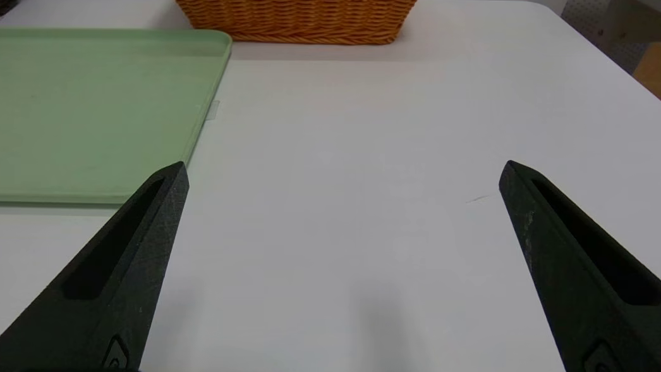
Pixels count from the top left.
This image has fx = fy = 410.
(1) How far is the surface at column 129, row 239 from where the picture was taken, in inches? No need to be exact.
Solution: About 3 inches
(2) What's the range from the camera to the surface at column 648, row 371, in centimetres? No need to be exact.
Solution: About 7 centimetres
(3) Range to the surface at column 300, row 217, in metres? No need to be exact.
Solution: About 0.25 metres
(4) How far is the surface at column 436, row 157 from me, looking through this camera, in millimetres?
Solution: About 306 millimetres
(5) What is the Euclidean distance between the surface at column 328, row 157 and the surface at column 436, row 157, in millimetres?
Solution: About 79 millimetres
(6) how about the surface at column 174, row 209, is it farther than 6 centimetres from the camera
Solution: Yes
